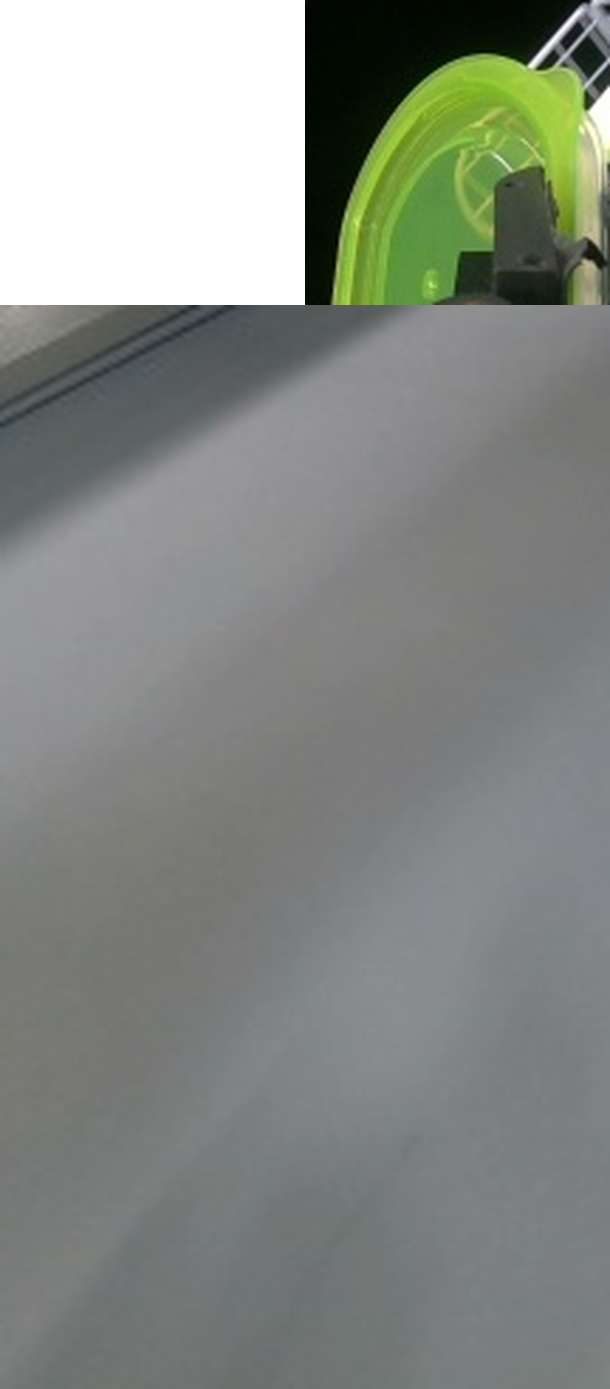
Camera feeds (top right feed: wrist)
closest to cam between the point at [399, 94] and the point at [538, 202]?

The point at [538, 202]

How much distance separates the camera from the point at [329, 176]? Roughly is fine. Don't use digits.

One thousand two hundred four millimetres

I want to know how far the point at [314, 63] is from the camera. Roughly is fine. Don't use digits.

One thousand one hundred sixty millimetres

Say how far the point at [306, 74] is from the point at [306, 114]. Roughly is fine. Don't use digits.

Seventy-two millimetres

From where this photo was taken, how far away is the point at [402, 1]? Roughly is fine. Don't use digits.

One thousand one hundred ninety-four millimetres

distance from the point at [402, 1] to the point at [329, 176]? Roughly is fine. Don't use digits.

Three hundred sixty-one millimetres

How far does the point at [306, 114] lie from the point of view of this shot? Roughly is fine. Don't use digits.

One thousand one hundred seventy millimetres

